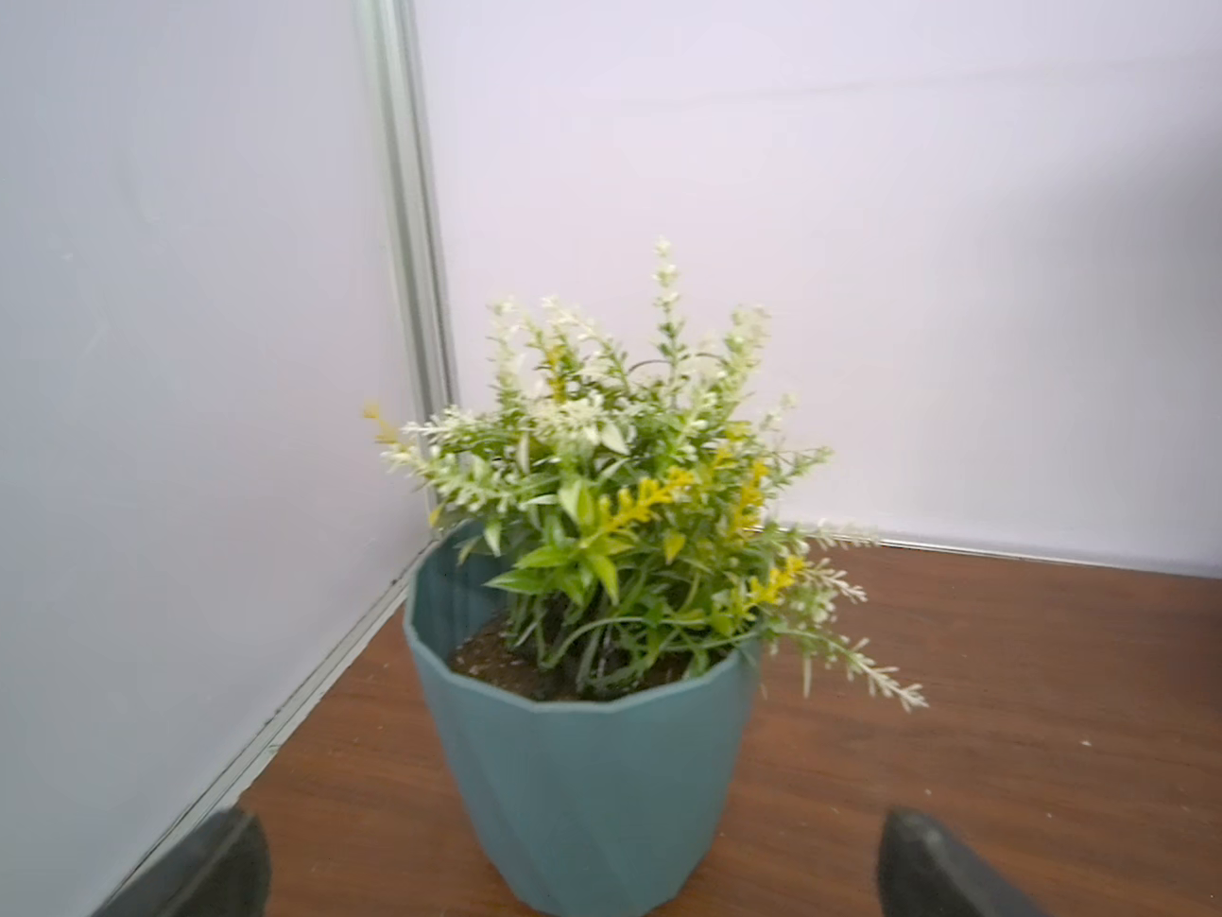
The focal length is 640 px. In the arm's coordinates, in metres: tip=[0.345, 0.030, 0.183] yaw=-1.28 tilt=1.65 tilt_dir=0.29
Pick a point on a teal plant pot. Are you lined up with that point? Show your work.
Teal plant pot: at (587, 788)
Where the gripper would land if lowered straight down: below the picture
Offset right in the picture: about 0.005 m
Offset up in the picture: about 0.080 m
Picture right, in the arm's axes = (cos(yaw), sin(yaw)) = (cos(-1.28), sin(-1.28)) = (0.287, -0.958)
Picture up, in the arm's axes = (-sin(yaw), cos(yaw)) = (0.958, 0.287)
Move = offset right * picture right + offset up * picture up = 0.005 * (0.287, -0.958) + 0.080 * (0.958, 0.287) = (0.078, 0.018) m
Target = tip + move = (0.345, 0.030) + (0.078, 0.018) = (0.423, 0.048) m
Distance to move = sqrt(0.078^2 + 0.018^2) = 0.080 m
Lined up (within 0.02 m)? 0.080 >= 0.02, so no
